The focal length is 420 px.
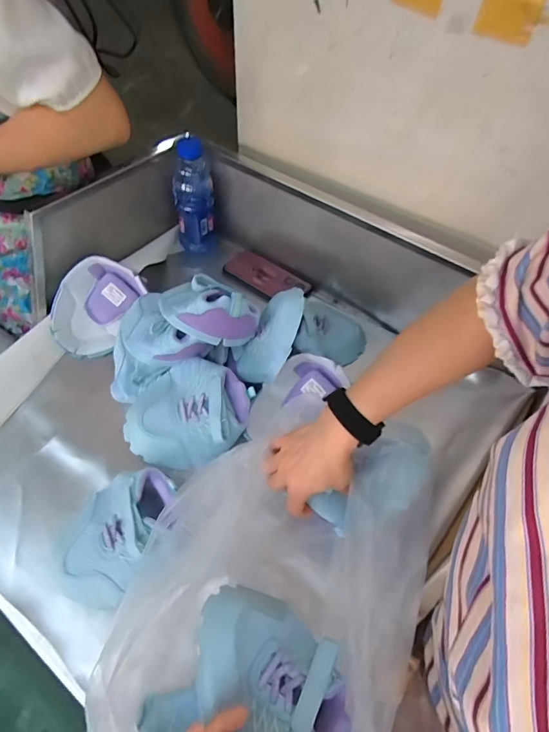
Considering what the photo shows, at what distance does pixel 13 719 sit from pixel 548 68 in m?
0.877

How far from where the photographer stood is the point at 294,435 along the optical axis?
19.08 inches

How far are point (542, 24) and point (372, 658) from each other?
63.5cm

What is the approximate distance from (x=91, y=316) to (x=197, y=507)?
398 mm

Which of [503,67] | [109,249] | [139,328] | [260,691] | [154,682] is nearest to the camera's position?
[260,691]

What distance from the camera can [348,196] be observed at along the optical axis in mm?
695

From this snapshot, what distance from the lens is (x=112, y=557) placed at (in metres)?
0.476

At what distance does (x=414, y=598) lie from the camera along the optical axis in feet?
1.346

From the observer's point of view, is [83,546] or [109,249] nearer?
[83,546]

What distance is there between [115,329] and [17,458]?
9.57 inches

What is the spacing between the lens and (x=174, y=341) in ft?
1.855

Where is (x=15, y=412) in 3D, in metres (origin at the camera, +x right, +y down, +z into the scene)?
(-0.374, 0.068, 0.611)

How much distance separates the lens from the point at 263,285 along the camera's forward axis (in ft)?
2.597

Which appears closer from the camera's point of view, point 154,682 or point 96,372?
point 154,682

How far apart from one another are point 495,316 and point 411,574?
0.264 meters

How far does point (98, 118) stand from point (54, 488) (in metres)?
0.486

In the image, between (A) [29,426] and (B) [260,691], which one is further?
(A) [29,426]

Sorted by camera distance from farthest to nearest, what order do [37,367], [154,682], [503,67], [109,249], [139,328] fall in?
[109,249]
[37,367]
[139,328]
[503,67]
[154,682]

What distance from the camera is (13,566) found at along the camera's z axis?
0.504m

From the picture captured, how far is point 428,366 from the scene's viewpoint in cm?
37.9

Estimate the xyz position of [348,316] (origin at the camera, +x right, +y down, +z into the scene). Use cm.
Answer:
(13.2, -8.8, 75.6)

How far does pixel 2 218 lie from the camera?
0.686 metres

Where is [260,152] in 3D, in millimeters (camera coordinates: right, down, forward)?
(-24, -374, 740)
